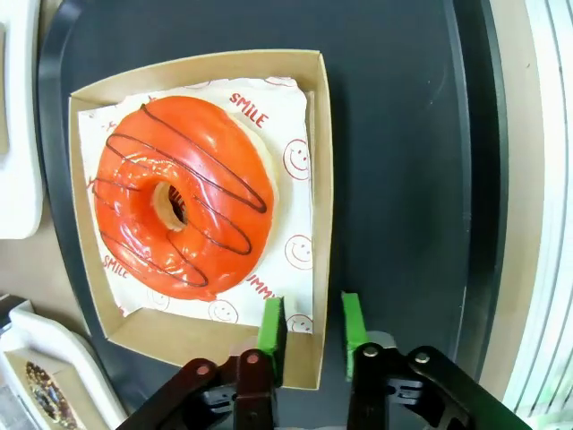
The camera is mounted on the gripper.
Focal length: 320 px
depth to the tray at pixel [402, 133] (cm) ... 13.4
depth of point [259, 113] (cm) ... 13.4
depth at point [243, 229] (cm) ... 12.6
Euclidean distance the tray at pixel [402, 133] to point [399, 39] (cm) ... 4.3
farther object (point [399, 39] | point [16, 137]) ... point [16, 137]
